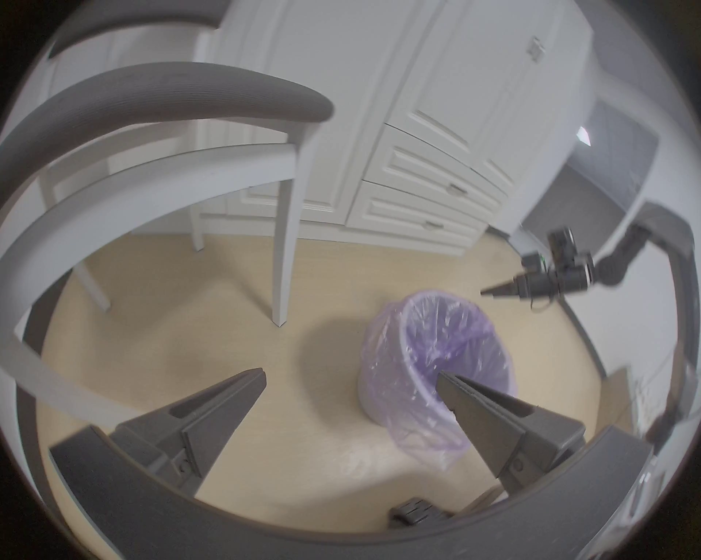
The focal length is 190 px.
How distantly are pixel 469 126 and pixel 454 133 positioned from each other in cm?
7.2

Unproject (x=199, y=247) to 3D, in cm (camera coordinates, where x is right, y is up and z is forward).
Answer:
(-46.6, 10.5, 48.6)

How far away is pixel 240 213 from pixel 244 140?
0.22m

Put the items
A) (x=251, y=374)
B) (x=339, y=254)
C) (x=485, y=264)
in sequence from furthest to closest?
(x=485, y=264), (x=339, y=254), (x=251, y=374)

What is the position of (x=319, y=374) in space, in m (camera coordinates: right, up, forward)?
(-0.067, -0.206, 0.388)

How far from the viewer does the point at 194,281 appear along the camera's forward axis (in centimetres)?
42.3

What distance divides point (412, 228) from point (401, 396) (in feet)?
2.28

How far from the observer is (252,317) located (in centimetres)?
42.4

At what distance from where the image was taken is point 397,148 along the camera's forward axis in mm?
488

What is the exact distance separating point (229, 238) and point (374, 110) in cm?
59.1

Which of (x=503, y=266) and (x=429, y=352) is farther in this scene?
(x=503, y=266)

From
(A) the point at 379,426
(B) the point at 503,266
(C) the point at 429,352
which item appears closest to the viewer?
(C) the point at 429,352

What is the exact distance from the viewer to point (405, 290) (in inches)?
26.65

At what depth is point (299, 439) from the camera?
0.938ft

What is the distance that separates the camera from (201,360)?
0.32 meters

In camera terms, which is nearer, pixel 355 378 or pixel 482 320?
pixel 482 320

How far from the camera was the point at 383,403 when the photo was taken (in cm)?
24.7

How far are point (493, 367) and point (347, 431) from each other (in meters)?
0.30

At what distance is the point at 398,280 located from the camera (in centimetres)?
70.1

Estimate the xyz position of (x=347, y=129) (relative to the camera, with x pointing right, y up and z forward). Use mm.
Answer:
(-8, 405, 421)

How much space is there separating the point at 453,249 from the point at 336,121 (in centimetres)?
88.0

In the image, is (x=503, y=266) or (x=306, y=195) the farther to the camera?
(x=503, y=266)

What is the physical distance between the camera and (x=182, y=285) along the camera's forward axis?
401mm
